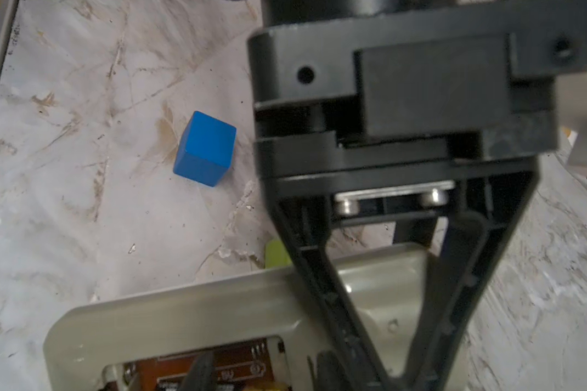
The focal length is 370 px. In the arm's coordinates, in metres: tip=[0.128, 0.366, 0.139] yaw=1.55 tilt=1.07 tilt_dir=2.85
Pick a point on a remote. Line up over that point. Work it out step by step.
Remote: at (182, 320)
Where the gripper would land: (230, 376)
Gap right in the picture ~ -0.016 m
Gap up in the picture ~ 0.014 m
Picture right, in the arm's axes = (cos(yaw), sin(yaw)) = (cos(1.55), sin(1.55)) = (0.021, 1.000)
Picture up, in the arm's axes = (-sin(yaw), cos(yaw)) = (-1.000, 0.021)
Move = gap right * picture right + gap up * picture up = -0.016 * (0.021, 1.000) + 0.014 * (-1.000, 0.021) = (-0.014, -0.016) m
Goal = tip + move = (0.128, 0.366) + (-0.014, -0.016) = (0.114, 0.350) m
Distance to move = sqrt((-0.014)**2 + (-0.016)**2) = 0.021 m
Already lined up (within 0.02 m)? 0.021 >= 0.02, so no
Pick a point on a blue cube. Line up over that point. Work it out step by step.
Blue cube: at (205, 147)
Where the gripper would land: (230, 376)
Gap right in the picture ~ 0.006 m (as if seen from straight overhead; perspective puts the point's pixel left of the landing spot)
Gap up in the picture ~ 0.118 m
Picture right, in the arm's axes = (cos(yaw), sin(yaw)) = (cos(1.55), sin(1.55)) = (0.021, 1.000)
Picture up, in the arm's axes = (-sin(yaw), cos(yaw)) = (-1.000, 0.021)
Move = gap right * picture right + gap up * picture up = 0.006 * (0.021, 1.000) + 0.118 * (-1.000, 0.021) = (-0.118, 0.008) m
Goal = tip + move = (0.128, 0.366) + (-0.118, 0.008) = (0.010, 0.374) m
Distance to move = sqrt((-0.118)**2 + 0.008**2) = 0.118 m
Already lined up (within 0.02 m)? 0.118 >= 0.02, so no
